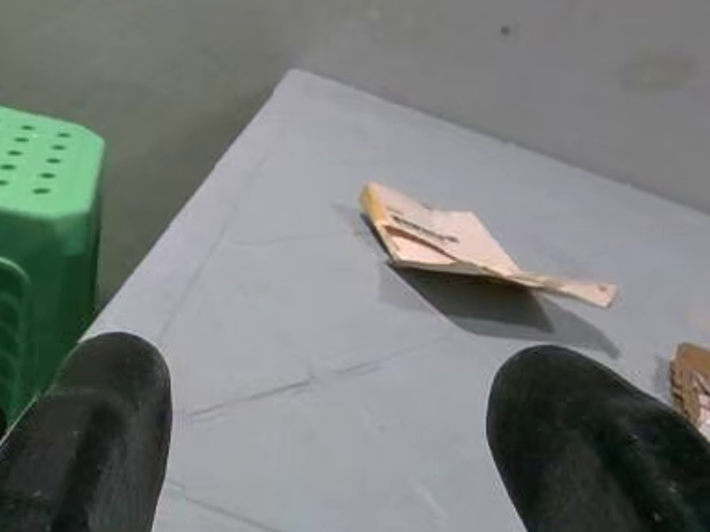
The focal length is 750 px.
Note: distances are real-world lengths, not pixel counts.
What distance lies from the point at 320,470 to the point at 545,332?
22.2cm

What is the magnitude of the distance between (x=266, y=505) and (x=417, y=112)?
0.737 meters

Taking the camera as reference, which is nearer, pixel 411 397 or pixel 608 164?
pixel 411 397

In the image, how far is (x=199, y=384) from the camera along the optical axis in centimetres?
28.6

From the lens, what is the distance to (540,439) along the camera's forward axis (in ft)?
0.300

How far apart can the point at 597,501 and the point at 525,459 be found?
0.065ft

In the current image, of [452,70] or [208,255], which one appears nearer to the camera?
[208,255]

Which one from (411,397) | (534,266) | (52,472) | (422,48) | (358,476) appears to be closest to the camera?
(52,472)

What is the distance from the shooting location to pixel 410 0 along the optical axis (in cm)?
90.3

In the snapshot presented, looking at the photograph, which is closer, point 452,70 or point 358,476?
point 358,476

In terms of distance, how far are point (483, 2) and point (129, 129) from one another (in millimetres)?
456

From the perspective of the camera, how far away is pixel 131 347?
93mm

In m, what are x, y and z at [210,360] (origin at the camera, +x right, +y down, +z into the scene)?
(-0.060, 0.039, 0.302)

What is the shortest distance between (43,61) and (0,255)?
32.6 centimetres

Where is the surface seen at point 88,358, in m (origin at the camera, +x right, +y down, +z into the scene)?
(-0.032, 0.011, 0.087)

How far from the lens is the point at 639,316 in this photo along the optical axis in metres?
0.534

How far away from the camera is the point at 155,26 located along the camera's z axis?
89.7cm

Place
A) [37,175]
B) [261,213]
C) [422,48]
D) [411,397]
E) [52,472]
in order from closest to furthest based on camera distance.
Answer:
[52,472] → [411,397] → [261,213] → [37,175] → [422,48]

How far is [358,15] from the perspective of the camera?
904 millimetres

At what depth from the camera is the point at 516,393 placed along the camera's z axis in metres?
0.100

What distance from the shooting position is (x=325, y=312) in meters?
0.376

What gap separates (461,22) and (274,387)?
714 millimetres

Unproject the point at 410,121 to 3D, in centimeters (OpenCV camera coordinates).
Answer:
(6.2, -16.4, 87.9)
